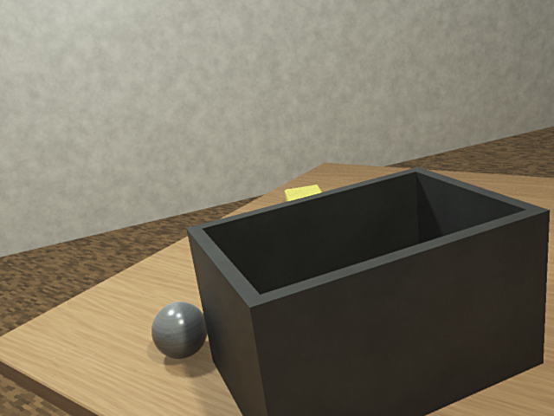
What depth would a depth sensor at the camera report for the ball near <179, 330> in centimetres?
62.5 cm.
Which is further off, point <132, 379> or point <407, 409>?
Point <132, 379>.
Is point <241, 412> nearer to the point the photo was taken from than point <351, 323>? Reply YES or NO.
NO.
